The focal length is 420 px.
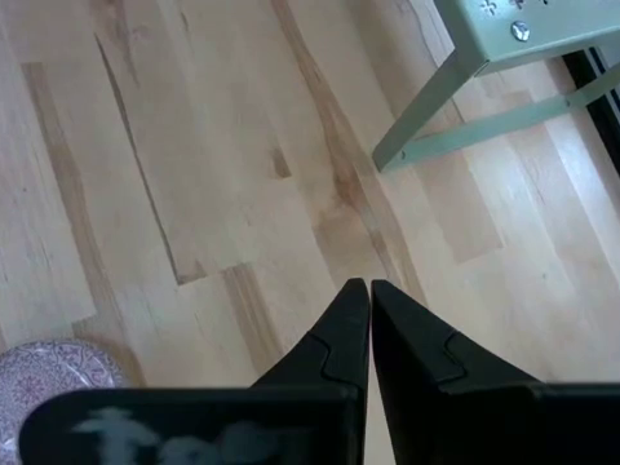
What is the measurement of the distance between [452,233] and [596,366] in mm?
147

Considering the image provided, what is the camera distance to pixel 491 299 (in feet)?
0.95

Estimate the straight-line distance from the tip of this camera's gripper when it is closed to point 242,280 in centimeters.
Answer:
15.9

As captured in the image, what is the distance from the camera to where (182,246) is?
25.3cm

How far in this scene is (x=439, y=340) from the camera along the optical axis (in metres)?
0.07

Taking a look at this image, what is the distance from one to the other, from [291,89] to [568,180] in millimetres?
233

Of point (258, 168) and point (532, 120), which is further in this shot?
point (532, 120)

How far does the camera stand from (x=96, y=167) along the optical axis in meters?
0.25

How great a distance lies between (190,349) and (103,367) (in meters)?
0.05

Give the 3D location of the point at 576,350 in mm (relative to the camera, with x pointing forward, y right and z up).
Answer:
(293, 196, -87)

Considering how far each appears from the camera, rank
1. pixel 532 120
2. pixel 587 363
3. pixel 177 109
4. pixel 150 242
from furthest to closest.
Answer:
1. pixel 532 120
2. pixel 587 363
3. pixel 177 109
4. pixel 150 242

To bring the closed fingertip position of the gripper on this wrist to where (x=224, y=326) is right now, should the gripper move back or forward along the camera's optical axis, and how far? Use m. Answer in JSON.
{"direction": "forward", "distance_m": 0.140}

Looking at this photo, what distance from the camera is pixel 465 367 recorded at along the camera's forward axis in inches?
2.41

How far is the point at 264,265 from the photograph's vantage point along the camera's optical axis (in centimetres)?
26.1

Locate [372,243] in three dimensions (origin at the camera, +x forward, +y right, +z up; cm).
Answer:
(27.9, 4.2, -0.7)

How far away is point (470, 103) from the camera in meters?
0.32

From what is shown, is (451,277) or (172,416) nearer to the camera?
(172,416)

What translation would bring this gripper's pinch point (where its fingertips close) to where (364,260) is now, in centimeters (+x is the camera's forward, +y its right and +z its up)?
(16.7, 1.8, 0.0)

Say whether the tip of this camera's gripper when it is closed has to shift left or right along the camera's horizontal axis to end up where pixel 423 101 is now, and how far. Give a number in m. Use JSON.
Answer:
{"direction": "right", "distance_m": 0.041}

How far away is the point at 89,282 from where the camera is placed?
23.9 cm

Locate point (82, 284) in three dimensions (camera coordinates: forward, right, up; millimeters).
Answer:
(238, -124, -29)

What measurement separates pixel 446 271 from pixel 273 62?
0.618 feet

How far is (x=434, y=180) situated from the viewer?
30.0 cm

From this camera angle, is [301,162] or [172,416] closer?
[172,416]

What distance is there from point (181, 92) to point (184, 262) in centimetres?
11.1

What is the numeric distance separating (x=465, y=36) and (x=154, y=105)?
0.625ft

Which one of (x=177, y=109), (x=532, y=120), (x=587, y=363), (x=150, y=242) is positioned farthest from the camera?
(x=532, y=120)
